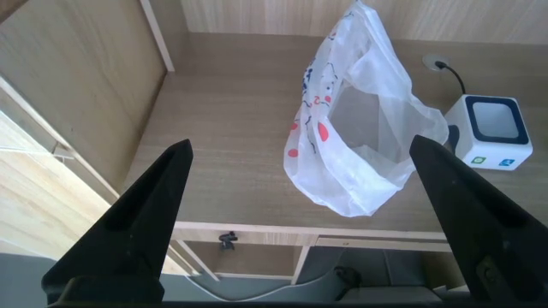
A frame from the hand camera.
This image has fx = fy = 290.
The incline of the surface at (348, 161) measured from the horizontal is 76 degrees.
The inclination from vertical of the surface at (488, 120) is 82 degrees.
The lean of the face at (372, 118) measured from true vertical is 84 degrees.
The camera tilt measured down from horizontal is 55 degrees.
